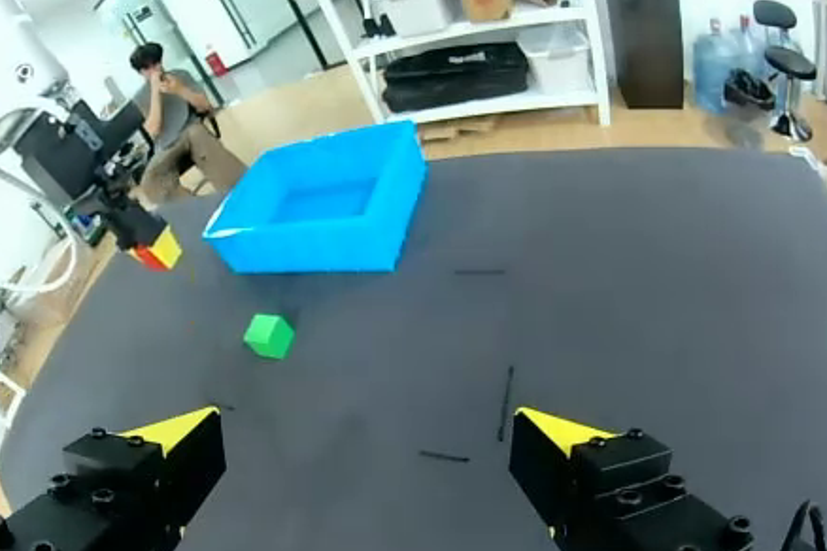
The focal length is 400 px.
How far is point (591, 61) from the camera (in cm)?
140.5
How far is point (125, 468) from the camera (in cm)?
6.2
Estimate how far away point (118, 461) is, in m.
0.063
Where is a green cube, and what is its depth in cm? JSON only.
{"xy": [267, 333], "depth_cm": 35.4}
